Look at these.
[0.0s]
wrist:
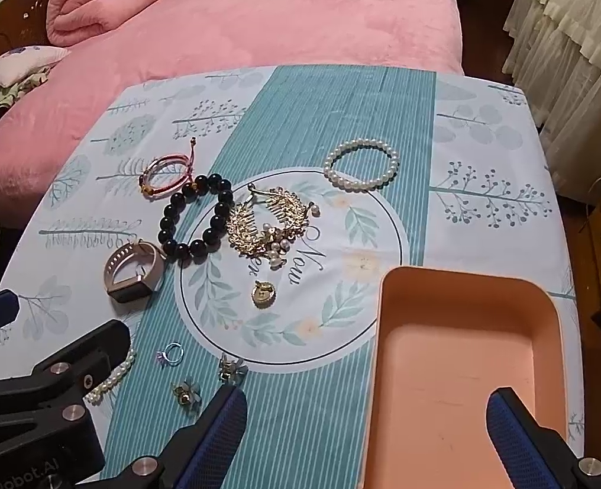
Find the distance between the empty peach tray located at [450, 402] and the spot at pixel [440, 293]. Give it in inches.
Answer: 3.2in
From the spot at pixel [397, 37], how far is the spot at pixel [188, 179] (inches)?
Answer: 27.9in
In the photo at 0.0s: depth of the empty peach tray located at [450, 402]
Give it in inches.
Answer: 8.8in
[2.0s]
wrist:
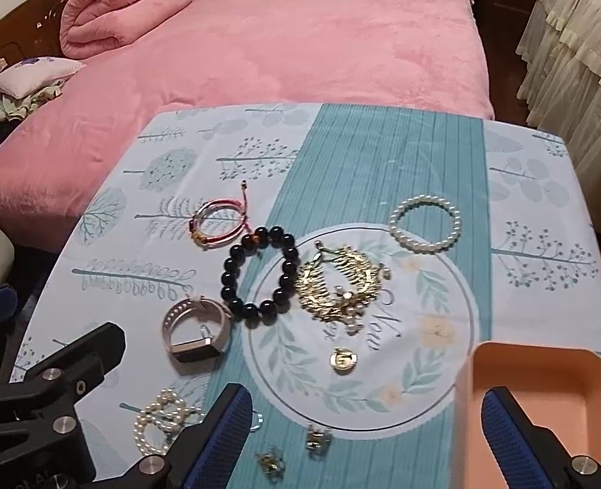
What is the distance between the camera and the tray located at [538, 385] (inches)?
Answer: 9.3in
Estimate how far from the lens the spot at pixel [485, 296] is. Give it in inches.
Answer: 11.7in
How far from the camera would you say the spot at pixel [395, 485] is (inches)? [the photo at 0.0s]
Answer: 7.7in
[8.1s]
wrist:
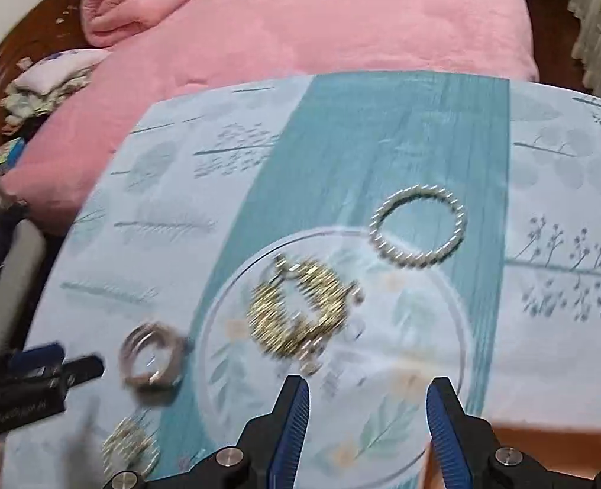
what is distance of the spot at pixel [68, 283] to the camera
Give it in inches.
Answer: 15.4in
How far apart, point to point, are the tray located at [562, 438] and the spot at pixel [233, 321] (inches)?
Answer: 9.7in
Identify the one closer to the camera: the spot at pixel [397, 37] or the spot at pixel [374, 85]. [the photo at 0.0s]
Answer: the spot at pixel [374, 85]
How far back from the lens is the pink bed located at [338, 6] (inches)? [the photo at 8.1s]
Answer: 33.7in
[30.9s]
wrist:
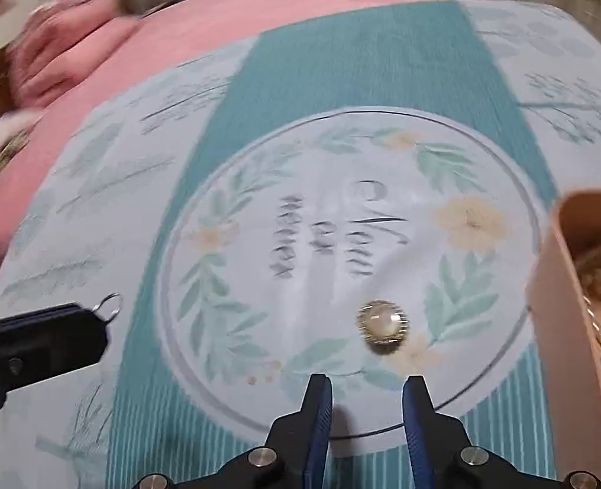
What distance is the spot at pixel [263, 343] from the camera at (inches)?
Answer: 6.1in
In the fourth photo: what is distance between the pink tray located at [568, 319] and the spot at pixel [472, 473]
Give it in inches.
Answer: 2.3in
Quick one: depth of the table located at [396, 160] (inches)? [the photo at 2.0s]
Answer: 16.6in
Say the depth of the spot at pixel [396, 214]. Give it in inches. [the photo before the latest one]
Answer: 11.2in
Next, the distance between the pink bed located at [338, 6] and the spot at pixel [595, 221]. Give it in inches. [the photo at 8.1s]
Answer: 36.0in
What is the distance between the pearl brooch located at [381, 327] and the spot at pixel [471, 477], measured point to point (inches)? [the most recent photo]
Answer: 3.2in
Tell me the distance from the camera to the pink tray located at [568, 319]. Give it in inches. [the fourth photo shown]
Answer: 3.4in
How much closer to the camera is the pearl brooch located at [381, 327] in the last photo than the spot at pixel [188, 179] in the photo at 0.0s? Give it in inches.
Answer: 9.9in
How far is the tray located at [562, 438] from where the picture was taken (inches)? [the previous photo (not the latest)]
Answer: 5.5in
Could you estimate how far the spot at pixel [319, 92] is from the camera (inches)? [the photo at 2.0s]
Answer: 30.8in
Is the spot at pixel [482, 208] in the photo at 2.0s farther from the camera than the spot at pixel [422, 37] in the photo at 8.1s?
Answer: no
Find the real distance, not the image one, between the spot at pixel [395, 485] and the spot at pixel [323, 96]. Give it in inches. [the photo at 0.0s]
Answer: 17.2in
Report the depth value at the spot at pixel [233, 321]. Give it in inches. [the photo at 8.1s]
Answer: 11.1in
